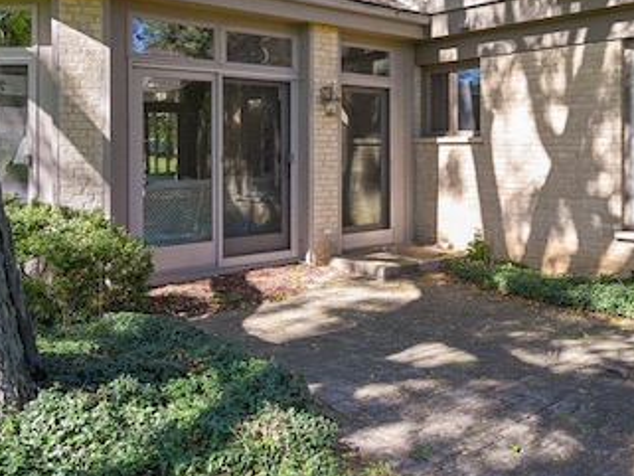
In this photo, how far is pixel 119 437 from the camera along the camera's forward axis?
3315 millimetres

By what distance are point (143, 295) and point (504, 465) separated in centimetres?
421

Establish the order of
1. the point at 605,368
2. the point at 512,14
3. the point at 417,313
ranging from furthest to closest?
the point at 512,14 > the point at 417,313 > the point at 605,368

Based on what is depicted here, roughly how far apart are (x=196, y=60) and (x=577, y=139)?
4.56 meters

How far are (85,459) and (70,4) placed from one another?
529 cm

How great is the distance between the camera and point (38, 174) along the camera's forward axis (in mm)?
7288

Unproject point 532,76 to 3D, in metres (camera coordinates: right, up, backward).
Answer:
(2.72, 2.05, -8.08)

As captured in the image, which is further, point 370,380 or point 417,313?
point 417,313

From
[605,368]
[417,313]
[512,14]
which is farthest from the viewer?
[512,14]

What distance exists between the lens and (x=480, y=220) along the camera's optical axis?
29.4ft

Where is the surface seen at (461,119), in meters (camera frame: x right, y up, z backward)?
(2.06, 1.69, -9.34)

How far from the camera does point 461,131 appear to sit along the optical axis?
9.34 meters

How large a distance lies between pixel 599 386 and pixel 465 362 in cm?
102

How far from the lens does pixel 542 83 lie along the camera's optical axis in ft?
26.1

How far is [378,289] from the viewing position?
770 centimetres

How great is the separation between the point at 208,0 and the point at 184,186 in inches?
82.8

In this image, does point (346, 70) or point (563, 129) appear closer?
point (563, 129)

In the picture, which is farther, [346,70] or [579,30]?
[346,70]

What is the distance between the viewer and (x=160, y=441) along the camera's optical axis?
10.7ft

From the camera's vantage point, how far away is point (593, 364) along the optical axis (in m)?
4.92

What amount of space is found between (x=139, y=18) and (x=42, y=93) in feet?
4.21

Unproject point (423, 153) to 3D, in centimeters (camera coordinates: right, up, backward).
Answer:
(157, 125, -969)

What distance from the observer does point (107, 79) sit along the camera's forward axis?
7.22 meters
